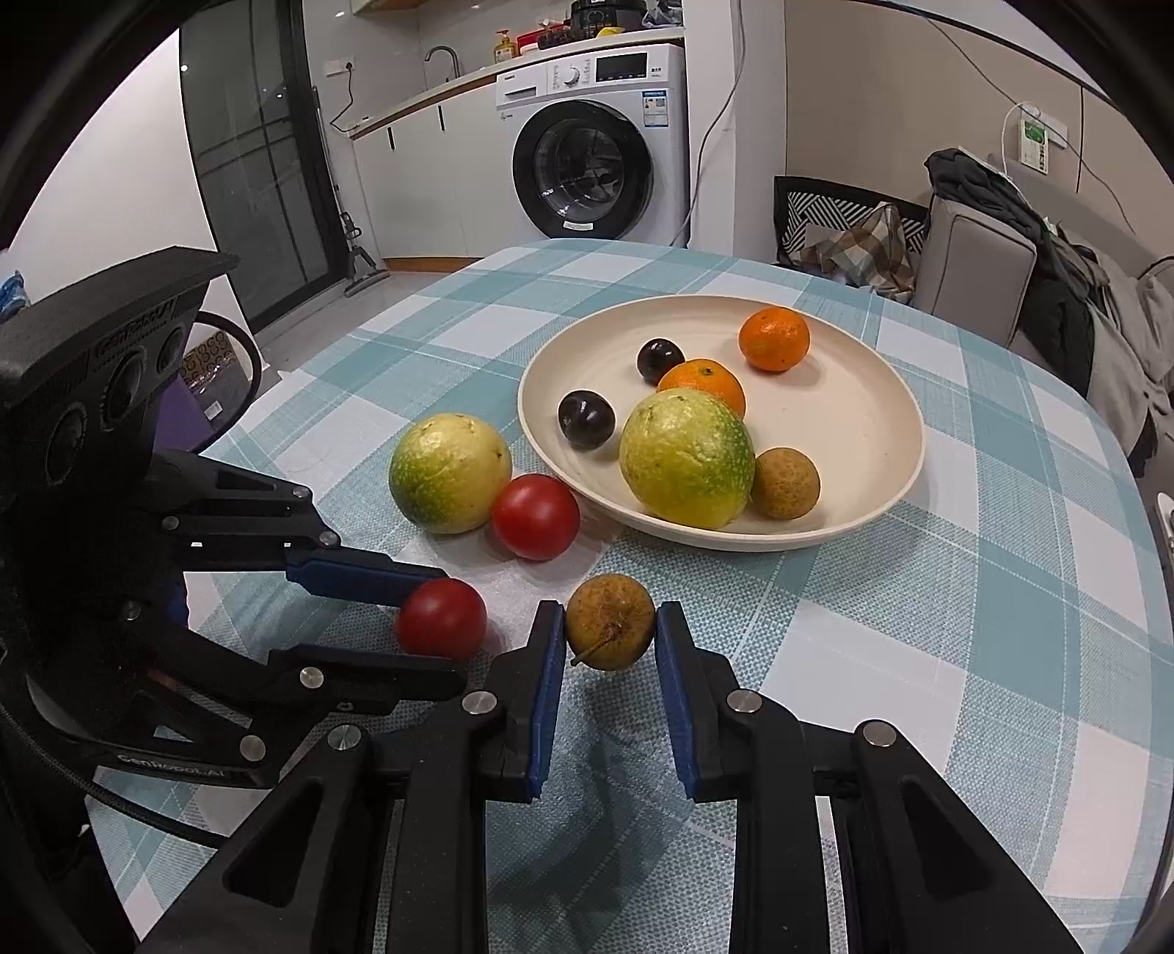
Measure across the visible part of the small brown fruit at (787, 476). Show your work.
True span ≈ 2.8 cm
Edges: (781, 521), (792, 448)
Span in pixels = sqrt((792 - 781)^2 + (521 - 448)^2) = 74 px
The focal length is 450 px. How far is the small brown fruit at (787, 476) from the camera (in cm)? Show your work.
Distance from the camera = focal length * true span / span in pixels = 450 * 2.8 / 74 = 17.0 cm
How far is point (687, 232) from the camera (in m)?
1.063
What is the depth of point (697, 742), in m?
0.072
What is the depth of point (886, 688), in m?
0.125
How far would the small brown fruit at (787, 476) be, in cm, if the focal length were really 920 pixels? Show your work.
Distance from the camera = focal length * true span / span in pixels = 920 * 2.8 / 74 = 34.8 cm
